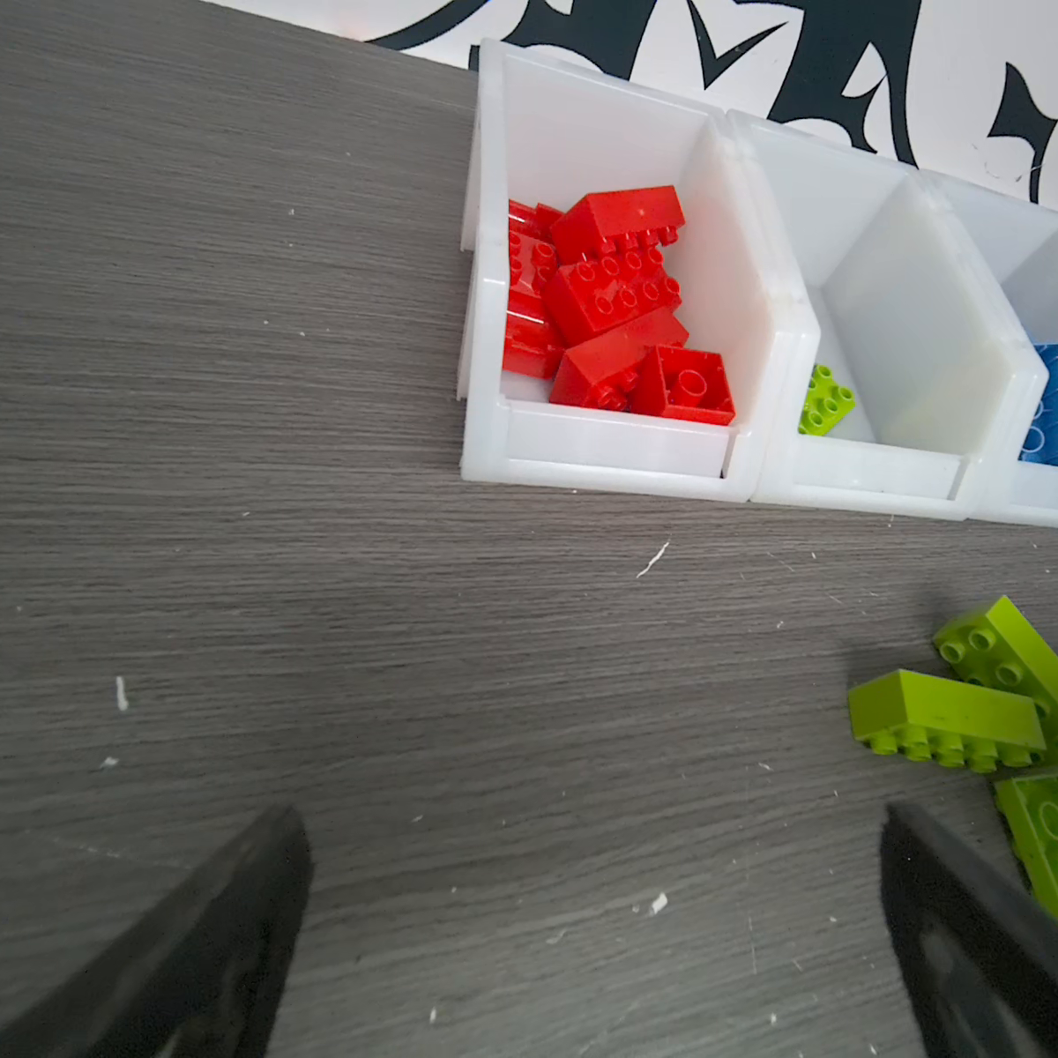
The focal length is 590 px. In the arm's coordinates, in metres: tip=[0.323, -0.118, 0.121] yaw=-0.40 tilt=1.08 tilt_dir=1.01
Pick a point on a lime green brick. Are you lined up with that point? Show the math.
Lime green brick: pixel (915, 714)
Where the gripper would land if lowered straight down: (481, 885)
Gap right in the image ≈ 0.151 m
Gap up in the image ≈ 0.050 m
Image right, in the arm's axes = (cos(yaw), sin(yaw)) = (cos(-0.40), sin(-0.40)) = (0.921, -0.389)
Image up, in the arm's axes = (-sin(yaw), cos(yaw)) = (0.389, 0.921)
Move = gap right · image right + gap up · image up = 0.151 · (0.921, -0.389) + 0.050 · (0.389, 0.921) = (0.159, -0.013) m
Target = tip + move = (0.323, -0.118) + (0.159, -0.013) = (0.482, -0.131) m
Distance to move = √(0.159² + (-0.013)²) = 0.160 m
Lined up (within 0.02 m)? 0.160 ≥ 0.02, so no
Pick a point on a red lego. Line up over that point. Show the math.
Red lego: pixel (615, 222)
Where the gripper would land if lowered straight down: (481, 885)
Gap right in the image ≈ 0.031 m
Gap up in the image ≈ 0.242 m
Image right, in the arm's axes = (cos(yaw), sin(yaw)) = (cos(-0.40), sin(-0.40)) = (0.921, -0.389)
Image up, in the arm's axes = (-sin(yaw), cos(yaw)) = (0.389, 0.921)
Move = gap right · image right + gap up · image up = 0.031 · (0.921, -0.389) + 0.242 · (0.389, 0.921) = (0.123, 0.211) m
Target = tip + move = (0.323, -0.118) + (0.123, 0.211) = (0.446, 0.093) m
Distance to move = √(0.123² + 0.211²) = 0.244 m
Lined up already (within 0.02 m)? 0.244 ≥ 0.02, so no
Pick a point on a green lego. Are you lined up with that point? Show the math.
Green lego: pixel (992, 644)
Where the gripper would land if lowered straight down: (481, 885)
Gap right in the image ≈ 0.206 m
Gap up in the image ≈ 0.081 m
Image right, in the arm's axes = (cos(yaw), sin(yaw)) = (cos(-0.40), sin(-0.40)) = (0.921, -0.389)
Image up, in the arm's axes = (-sin(yaw), cos(yaw)) = (0.389, 0.921)
Move = gap right · image right + gap up · image up = 0.206 · (0.921, -0.389) + 0.081 · (0.389, 0.921) = (0.221, -0.006) m
Target = tip + move = (0.323, -0.118) + (0.221, -0.006) = (0.544, -0.124) m
Distance to move = √(0.221² + (-0.006)²) = 0.221 m
Lined up (within 0.02 m)? 0.221 ≥ 0.02, so no
